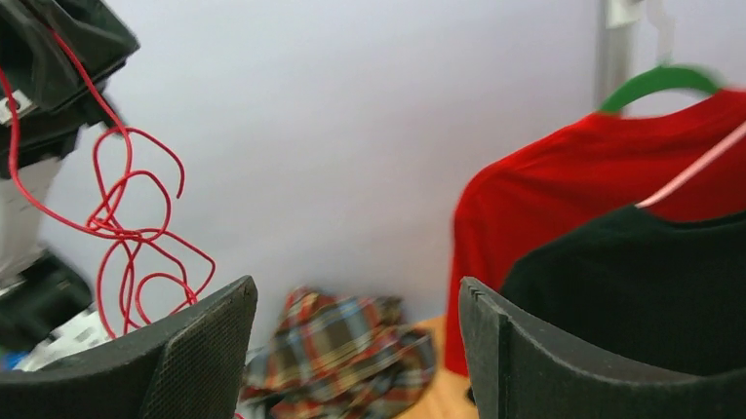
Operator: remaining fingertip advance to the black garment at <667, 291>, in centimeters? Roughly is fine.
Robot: The black garment at <667, 291>: 11 centimeters.
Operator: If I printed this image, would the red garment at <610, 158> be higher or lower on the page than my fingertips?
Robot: The red garment at <610, 158> is higher in the image.
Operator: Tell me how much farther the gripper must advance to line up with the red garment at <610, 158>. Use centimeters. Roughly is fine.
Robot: 25 centimeters forward.
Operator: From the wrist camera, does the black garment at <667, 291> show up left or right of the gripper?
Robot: I'm going with right.
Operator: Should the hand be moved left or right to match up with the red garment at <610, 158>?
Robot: It's right for the red garment at <610, 158>.
